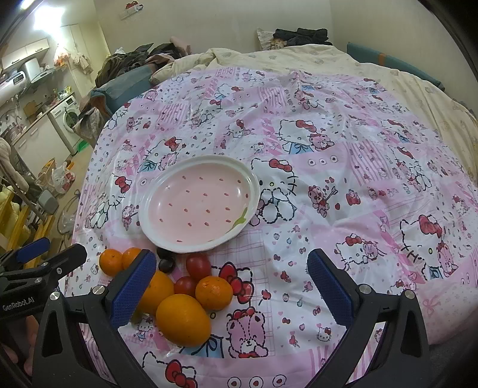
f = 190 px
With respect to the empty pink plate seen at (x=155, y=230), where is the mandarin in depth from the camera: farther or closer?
Closer.
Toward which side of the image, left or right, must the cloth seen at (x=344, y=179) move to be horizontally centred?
Left.
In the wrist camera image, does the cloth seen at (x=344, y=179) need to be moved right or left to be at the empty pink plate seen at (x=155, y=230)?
Left.
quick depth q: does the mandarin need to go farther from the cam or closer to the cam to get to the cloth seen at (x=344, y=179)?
Farther.
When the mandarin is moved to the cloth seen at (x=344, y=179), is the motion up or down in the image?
Up.
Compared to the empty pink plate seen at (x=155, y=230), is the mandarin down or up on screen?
Down.
